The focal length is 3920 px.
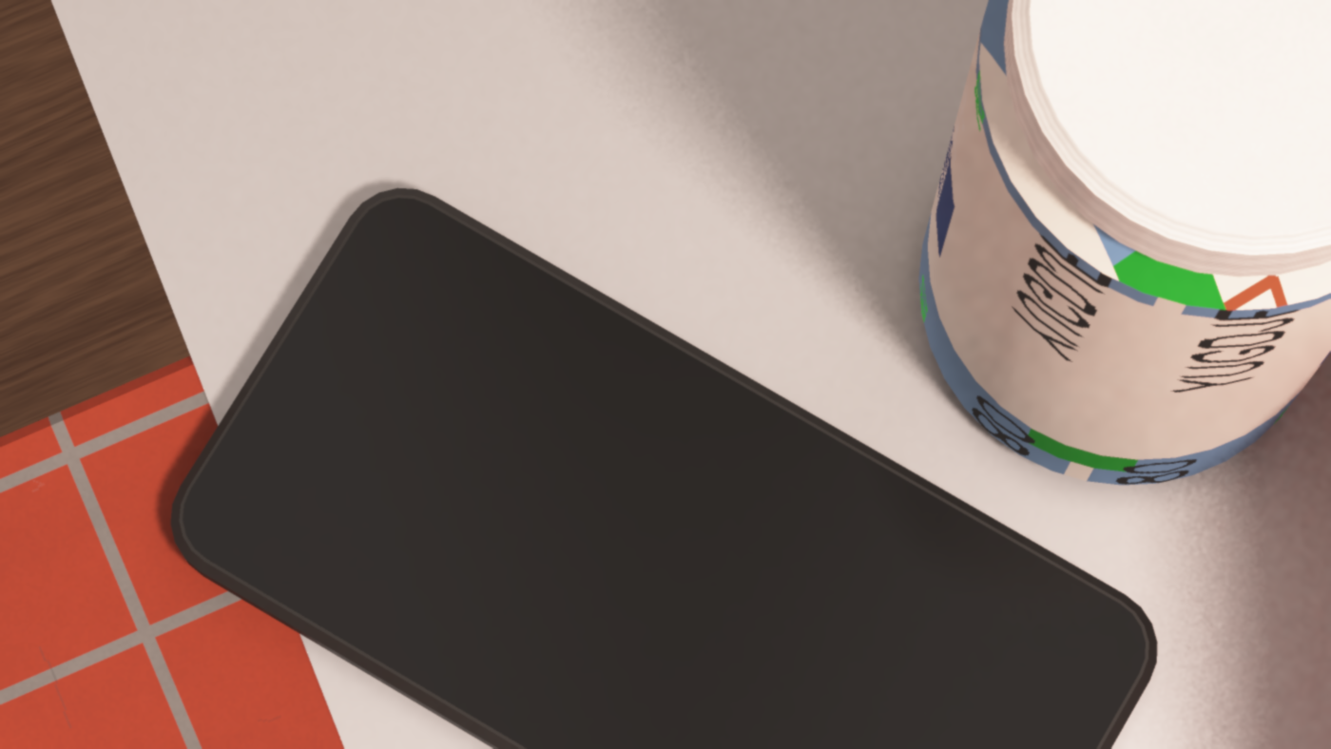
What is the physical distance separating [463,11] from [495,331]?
0.180 feet

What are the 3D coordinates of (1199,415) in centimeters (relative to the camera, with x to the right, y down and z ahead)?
(7.5, 0.6, 55.0)

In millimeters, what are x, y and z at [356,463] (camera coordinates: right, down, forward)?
(-47, 14, 597)

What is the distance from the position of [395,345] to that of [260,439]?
2.5 cm

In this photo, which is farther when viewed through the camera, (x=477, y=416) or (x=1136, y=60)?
(x=477, y=416)

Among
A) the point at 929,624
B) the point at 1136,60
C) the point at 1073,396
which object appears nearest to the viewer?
the point at 1136,60

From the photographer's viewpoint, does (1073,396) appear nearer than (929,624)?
Yes

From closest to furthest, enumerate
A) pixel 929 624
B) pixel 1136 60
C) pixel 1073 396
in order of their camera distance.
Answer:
1. pixel 1136 60
2. pixel 1073 396
3. pixel 929 624

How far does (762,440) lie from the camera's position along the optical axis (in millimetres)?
598

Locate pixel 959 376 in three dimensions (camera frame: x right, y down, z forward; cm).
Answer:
(4.4, 0.0, 59.1)

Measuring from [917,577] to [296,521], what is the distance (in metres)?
0.094

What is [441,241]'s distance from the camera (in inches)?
23.79

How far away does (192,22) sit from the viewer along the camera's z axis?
24.43 inches

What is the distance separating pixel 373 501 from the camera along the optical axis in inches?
23.44

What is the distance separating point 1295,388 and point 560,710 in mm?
119

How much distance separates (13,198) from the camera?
1.262 metres

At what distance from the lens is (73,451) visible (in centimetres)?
60.6

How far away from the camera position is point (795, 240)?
61.3 cm

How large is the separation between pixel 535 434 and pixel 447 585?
0.027 m

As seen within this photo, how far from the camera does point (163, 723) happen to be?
597 mm

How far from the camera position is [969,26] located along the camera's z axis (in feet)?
2.036

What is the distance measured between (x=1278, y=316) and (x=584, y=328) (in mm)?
141
